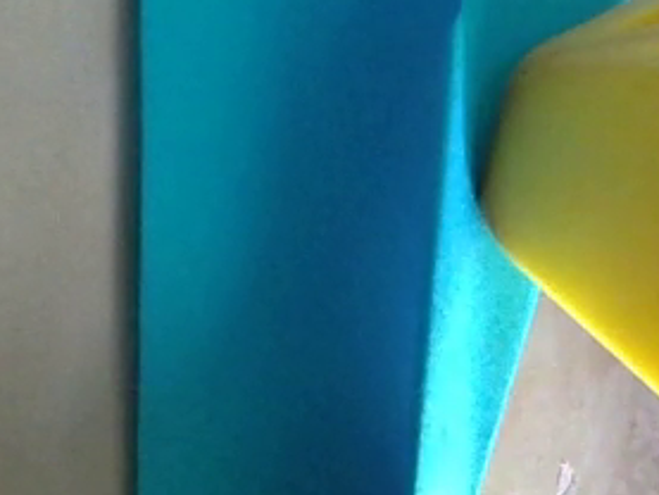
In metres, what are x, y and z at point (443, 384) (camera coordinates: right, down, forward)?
(0.011, 0.013, 0.088)

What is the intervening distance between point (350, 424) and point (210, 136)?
0.029 metres

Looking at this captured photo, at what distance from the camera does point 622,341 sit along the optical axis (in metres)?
0.070

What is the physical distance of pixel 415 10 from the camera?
7.7cm

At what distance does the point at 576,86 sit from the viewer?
0.071 m

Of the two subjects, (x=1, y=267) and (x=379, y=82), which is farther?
(x=379, y=82)

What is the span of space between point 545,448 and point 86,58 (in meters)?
0.113

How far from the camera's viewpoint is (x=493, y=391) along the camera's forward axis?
10.0cm

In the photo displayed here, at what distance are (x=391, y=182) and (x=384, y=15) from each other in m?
0.013

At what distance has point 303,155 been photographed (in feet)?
0.237

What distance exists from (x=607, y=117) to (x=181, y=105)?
0.030 m

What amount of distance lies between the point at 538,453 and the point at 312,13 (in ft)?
0.325

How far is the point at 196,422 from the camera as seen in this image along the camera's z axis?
0.069m

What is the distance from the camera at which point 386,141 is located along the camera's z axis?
78 mm

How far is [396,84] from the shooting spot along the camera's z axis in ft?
0.254

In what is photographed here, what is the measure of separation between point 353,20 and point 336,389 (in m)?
0.030

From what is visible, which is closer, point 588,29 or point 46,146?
point 46,146

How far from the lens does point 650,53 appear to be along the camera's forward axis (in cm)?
6.9

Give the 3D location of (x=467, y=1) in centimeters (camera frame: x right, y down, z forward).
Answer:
(1.1, -1.9, 7.7)

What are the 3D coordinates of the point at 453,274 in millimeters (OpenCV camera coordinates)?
(11, 3, 84)
